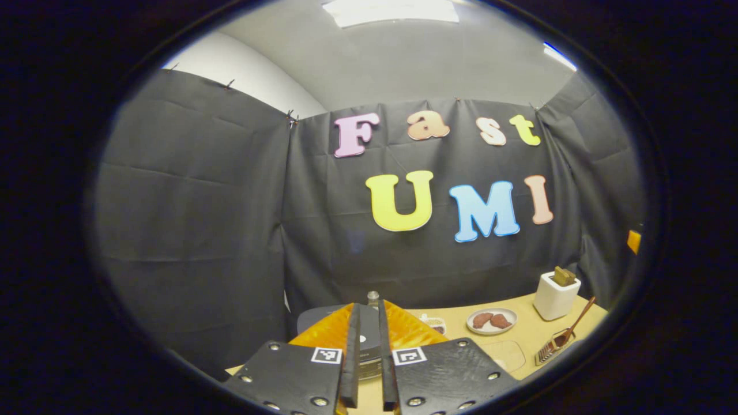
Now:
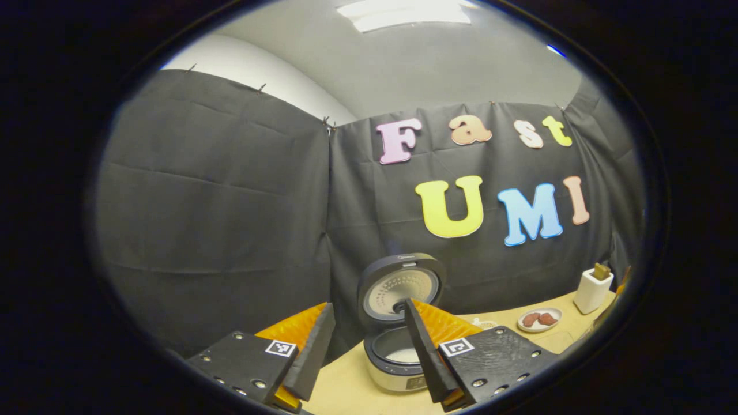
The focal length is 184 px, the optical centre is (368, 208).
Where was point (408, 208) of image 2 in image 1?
[358, 201]
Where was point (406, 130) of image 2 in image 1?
[363, 124]
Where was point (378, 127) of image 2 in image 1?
[337, 121]
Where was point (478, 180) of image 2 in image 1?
[429, 175]
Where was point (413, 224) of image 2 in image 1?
[362, 216]
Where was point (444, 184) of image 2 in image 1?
[394, 178]
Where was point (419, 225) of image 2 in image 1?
[367, 217]
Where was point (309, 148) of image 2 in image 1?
[269, 141]
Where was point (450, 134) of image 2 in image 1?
[407, 129]
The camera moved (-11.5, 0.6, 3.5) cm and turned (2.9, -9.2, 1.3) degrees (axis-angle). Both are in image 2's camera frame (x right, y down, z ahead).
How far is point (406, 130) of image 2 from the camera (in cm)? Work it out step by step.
In image 1: (363, 124)
Lens distortion: too large to triangulate
Estimated depth ≈ 107.5 cm
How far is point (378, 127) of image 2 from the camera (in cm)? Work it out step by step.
In image 1: (337, 121)
Lens distortion: too large to triangulate
Estimated depth ≈ 116.9 cm
